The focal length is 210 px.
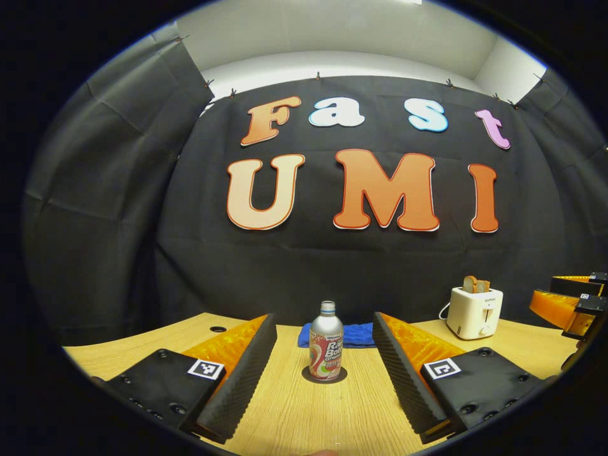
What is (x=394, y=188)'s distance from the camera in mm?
608

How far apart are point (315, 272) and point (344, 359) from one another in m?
0.326

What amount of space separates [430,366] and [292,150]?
785mm

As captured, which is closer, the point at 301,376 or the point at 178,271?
the point at 301,376

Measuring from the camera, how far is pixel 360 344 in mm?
430

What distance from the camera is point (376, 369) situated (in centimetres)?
30.7

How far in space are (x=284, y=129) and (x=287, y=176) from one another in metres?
0.264

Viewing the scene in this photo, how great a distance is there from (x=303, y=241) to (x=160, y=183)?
0.712 meters

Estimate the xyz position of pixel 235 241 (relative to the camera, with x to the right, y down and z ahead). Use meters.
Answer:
(-0.248, 0.054, 0.698)

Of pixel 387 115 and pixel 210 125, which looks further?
pixel 210 125

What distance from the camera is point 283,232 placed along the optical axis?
2.186 ft

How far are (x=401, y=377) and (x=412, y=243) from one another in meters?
0.605

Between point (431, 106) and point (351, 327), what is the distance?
3.508 ft

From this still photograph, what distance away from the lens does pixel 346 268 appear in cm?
61.5

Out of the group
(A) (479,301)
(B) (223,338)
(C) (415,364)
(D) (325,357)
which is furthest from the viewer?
(A) (479,301)

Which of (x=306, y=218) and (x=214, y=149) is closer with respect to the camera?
(x=306, y=218)

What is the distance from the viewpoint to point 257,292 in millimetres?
659

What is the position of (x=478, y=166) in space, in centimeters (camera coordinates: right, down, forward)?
(67.4, -28.5, 53.6)

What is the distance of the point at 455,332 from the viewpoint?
400 mm

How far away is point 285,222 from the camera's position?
2.199 feet

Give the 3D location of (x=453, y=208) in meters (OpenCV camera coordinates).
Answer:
(0.519, -0.081, 0.566)

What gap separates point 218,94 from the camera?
0.932 meters

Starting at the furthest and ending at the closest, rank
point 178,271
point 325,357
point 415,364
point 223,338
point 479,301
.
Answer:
1. point 178,271
2. point 479,301
3. point 325,357
4. point 223,338
5. point 415,364
